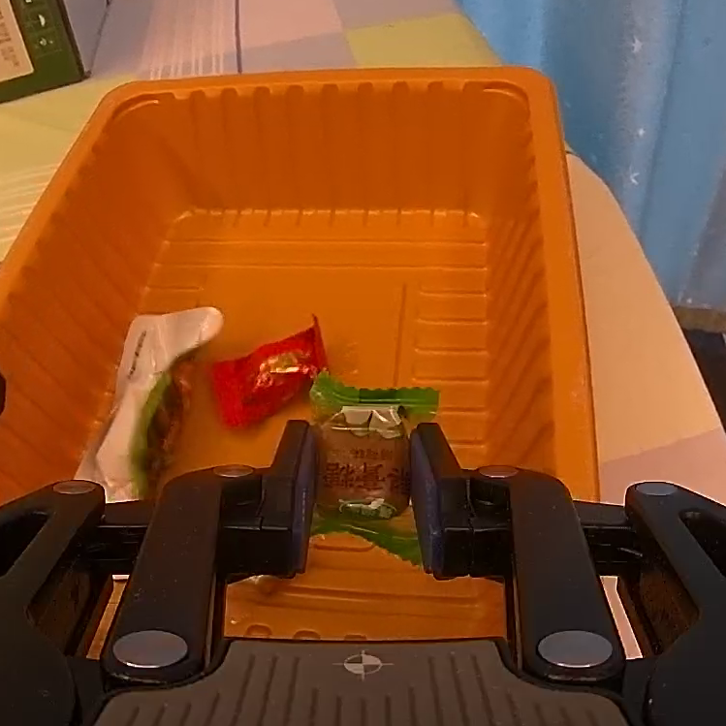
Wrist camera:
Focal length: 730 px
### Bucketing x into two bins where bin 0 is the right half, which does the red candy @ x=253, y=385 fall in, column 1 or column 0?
column 1

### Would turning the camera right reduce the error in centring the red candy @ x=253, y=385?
no

